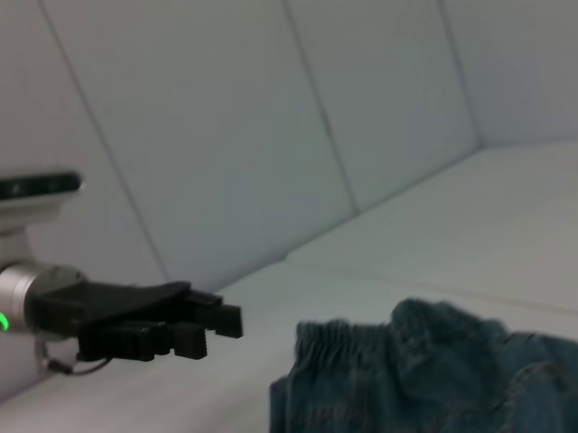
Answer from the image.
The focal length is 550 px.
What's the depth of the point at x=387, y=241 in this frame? 873 millimeters
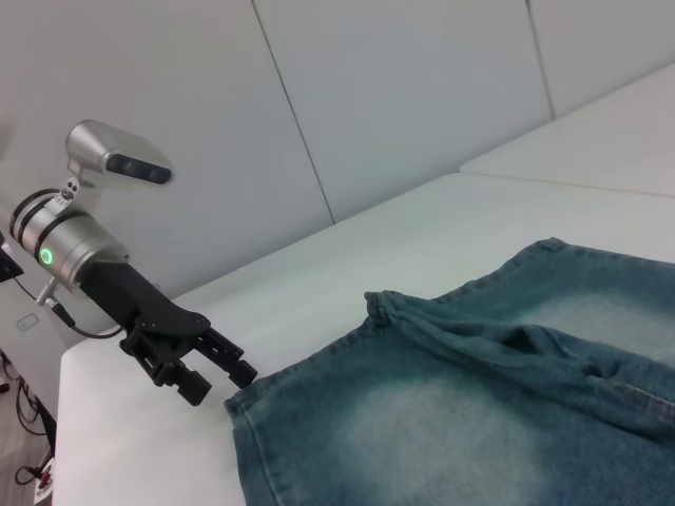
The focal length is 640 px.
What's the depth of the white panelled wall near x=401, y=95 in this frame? 914 millimeters
